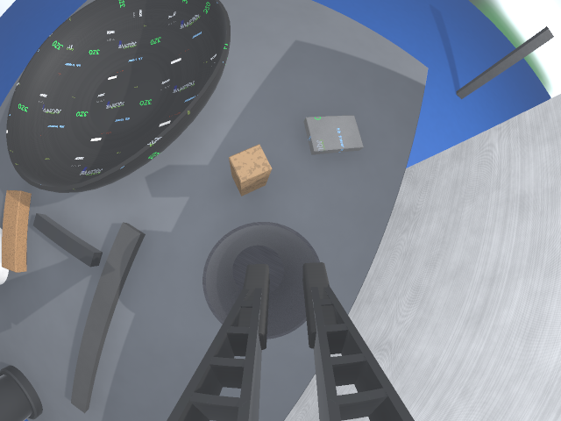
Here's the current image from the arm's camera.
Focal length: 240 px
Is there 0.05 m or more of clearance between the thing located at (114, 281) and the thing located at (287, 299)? Yep.
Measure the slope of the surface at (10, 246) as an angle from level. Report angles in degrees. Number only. 0
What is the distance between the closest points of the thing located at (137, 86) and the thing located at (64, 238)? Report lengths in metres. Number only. 0.05
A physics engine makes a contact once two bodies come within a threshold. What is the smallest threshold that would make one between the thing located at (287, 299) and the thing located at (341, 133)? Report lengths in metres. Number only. 0.09
